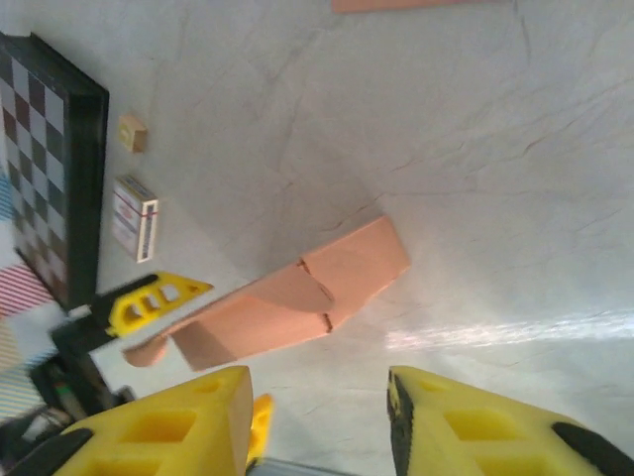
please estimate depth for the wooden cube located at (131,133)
I'd estimate 40.8 cm.

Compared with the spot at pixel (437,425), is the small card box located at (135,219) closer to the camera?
no

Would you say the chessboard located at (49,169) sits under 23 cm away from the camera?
no

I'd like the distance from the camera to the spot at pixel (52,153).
It's about 46.9 cm away.

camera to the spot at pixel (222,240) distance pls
It's 39.0 cm away.

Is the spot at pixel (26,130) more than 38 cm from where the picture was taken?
yes

